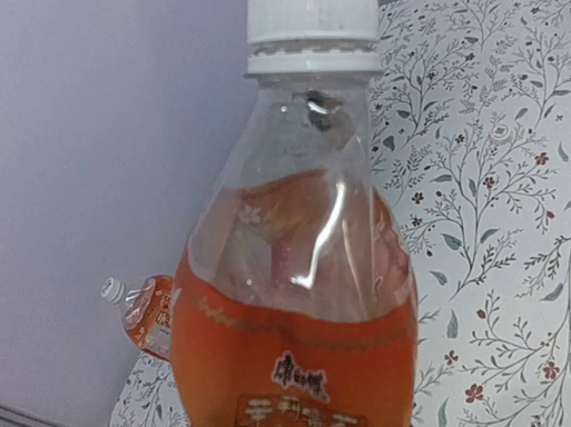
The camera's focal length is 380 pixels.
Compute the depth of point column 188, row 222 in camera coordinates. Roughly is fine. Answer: 76 centimetres
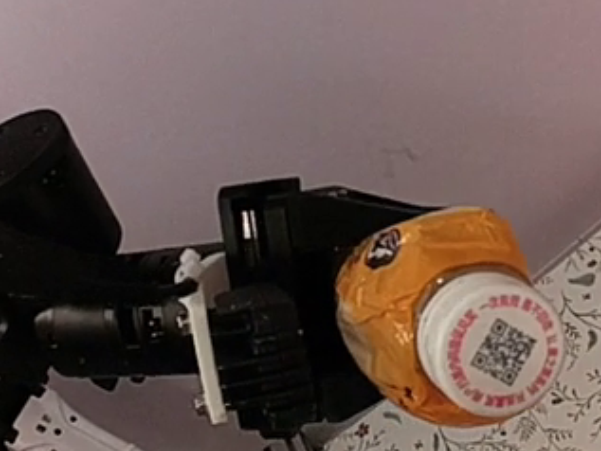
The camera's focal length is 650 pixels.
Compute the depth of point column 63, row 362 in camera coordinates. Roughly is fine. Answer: 28 centimetres
